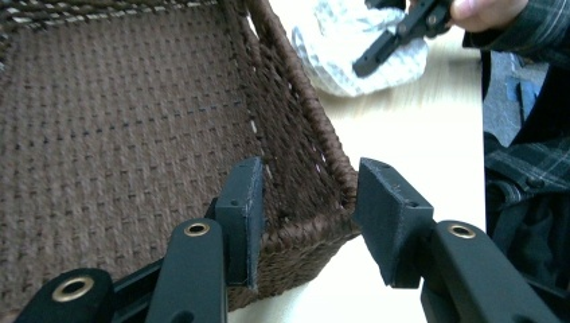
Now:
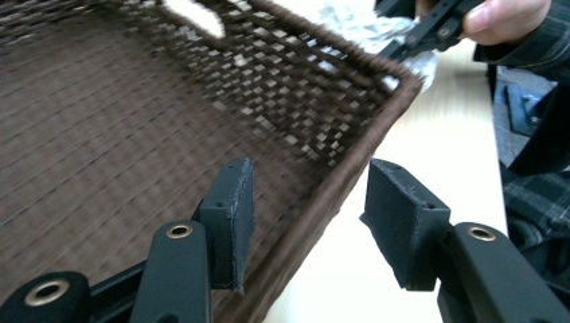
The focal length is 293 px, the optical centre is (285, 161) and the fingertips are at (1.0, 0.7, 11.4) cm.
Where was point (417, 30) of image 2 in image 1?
[407, 20]
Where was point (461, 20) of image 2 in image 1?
[449, 8]
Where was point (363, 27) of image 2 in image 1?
[356, 20]
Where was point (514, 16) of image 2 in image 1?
[497, 2]
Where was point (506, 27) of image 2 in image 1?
[491, 13]
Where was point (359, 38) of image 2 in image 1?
[354, 31]
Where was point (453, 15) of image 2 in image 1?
[440, 3]
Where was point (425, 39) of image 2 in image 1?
[415, 28]
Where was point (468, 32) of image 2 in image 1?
[456, 19]
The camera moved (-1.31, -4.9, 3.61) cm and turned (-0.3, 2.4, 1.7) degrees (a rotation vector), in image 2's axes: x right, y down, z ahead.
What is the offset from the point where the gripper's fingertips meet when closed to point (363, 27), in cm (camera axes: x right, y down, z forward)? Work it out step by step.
Match in image 1: (356, 20)
Lens distortion: small
With the camera's turn undone = (356, 20) rotated by (0.3, -2.4, -1.7) degrees = (339, 18)
Disparity in x = 339 - 363 = -24 px
Pixels from centre = 339 - 285 = 54 px
Depth = (focal length · move right - pixels from centre · move ahead) / disparity = (293 · (-1.31) - 54 · 3.61) / (-24) = (-383.83 - 194.94) / (-24) = -578.77 / (-24) = 24.1 cm
Right of the camera = (x - centre x) · depth / focal length = (363 - 285) · 24.1 / 293 = 6.4 cm
Down from the camera = (y - centre y) · depth / focal length = (27 - 161) · 24.1 / 293 = -11.0 cm
Offset = (right, down, depth) - fingertips = (6.4, -11.0, 24.1) - (1.0, 0.7, 11.4) = (5.4, -11.7, 12.7) cm
If I closed now, would that point be between the fingertips? no
